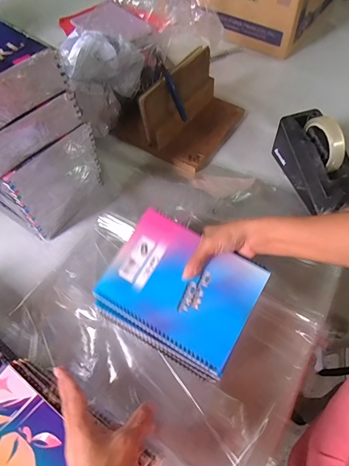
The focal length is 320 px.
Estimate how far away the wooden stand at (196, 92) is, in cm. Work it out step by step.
Edge pixels: (110, 132), (209, 51)
Real size ≈ 26.5 cm
Size in pixels = sqrt((209 - 110)^2 + (132 - 51)^2) = 128 px
Distance = focal length * real size / size in pixels = 320 * 26.5 / 128 = 66.2 cm
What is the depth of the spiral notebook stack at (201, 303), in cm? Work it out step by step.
Edge pixels: (113, 259), (243, 329)
Real size ≈ 20.9 cm
Size in pixels = sqrt((243 - 113)^2 + (329 - 259)^2) = 148 px
Distance = focal length * real size / size in pixels = 320 * 20.9 / 148 = 45.2 cm
